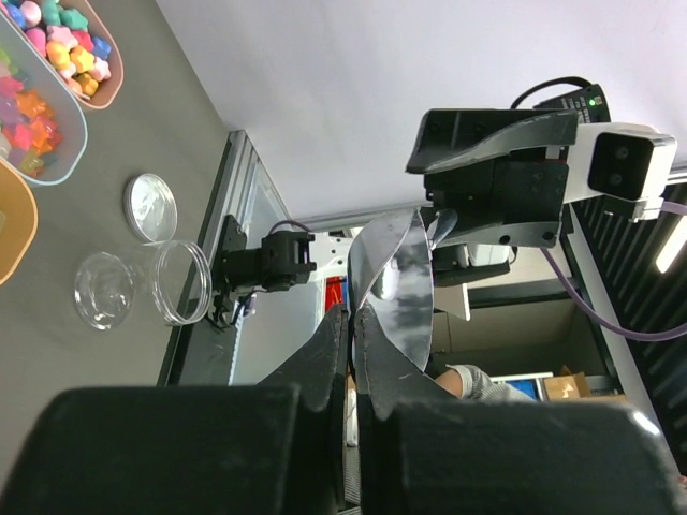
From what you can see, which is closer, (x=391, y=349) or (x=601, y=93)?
(x=391, y=349)

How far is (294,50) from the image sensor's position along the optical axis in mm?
701

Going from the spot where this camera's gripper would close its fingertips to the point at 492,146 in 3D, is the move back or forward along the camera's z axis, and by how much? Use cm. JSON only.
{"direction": "forward", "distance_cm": 11.0}

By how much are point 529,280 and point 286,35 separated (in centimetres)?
412.3

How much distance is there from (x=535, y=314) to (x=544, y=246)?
4275mm

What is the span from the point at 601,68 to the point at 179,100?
2.292 feet

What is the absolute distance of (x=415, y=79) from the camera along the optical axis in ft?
2.418

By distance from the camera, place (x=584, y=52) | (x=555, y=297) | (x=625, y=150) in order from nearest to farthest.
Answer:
(x=625, y=150), (x=584, y=52), (x=555, y=297)

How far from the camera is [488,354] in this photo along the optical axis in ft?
13.478

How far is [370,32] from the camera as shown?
0.673m

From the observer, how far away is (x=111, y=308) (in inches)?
17.29

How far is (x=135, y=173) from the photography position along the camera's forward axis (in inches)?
19.84

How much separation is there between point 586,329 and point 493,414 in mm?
4635

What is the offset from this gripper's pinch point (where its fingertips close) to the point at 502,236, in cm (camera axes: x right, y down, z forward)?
(11.1, -3.5, 15.6)

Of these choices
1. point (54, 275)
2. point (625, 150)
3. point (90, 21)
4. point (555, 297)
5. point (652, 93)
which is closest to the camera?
point (625, 150)

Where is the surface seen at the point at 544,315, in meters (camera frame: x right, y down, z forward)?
(1.950, 0.576, 4.153)

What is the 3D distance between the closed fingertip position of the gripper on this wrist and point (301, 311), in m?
0.938

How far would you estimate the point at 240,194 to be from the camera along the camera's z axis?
787 mm

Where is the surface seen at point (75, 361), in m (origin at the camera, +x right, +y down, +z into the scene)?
(-0.256, 0.096, 0.388)

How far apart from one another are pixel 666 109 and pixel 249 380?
91.5 centimetres

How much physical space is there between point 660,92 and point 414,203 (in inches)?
19.97

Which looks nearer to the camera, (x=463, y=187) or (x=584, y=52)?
(x=463, y=187)

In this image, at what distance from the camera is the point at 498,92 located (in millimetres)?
753

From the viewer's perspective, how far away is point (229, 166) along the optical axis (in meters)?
0.761

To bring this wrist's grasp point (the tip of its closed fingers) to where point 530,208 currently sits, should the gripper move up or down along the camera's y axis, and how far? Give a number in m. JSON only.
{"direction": "up", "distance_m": 0.055}

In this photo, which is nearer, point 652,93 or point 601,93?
point 601,93

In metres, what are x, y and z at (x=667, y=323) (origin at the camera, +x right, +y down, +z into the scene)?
(2.574, 0.529, 3.352)
